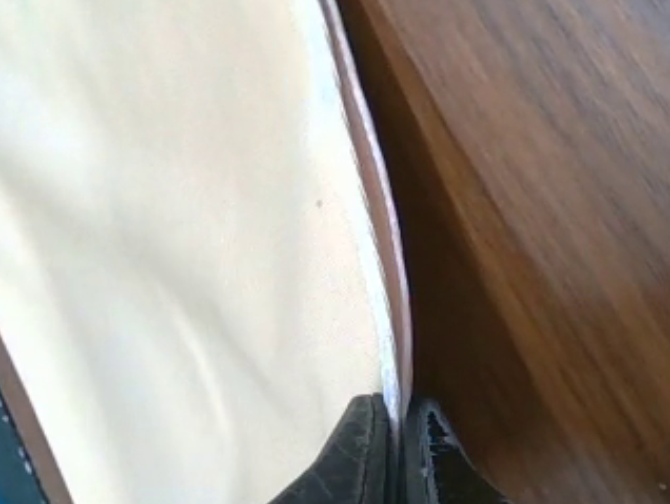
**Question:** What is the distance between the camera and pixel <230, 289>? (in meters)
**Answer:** 0.206

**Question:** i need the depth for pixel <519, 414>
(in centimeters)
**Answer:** 15.6

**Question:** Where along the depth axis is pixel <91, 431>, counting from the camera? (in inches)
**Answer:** 11.5

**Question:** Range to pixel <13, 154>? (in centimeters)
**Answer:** 29.0

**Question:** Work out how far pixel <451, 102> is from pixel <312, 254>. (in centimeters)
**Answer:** 4.6

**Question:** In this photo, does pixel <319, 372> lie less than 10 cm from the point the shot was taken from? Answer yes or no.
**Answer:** No

